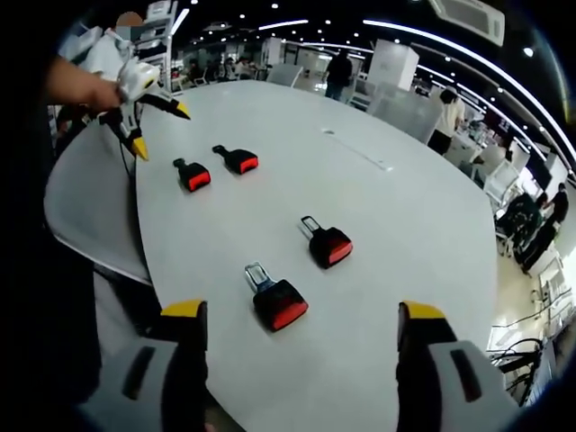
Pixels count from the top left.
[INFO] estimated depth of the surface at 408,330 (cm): 7.2
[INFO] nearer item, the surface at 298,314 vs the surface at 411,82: surface at 298,314
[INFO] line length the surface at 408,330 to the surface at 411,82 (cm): 533.8
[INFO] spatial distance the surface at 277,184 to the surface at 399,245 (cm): 25.5
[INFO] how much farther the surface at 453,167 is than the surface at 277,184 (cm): 31.2
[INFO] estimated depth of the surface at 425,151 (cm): 71.0
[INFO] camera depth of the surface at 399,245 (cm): 30.1
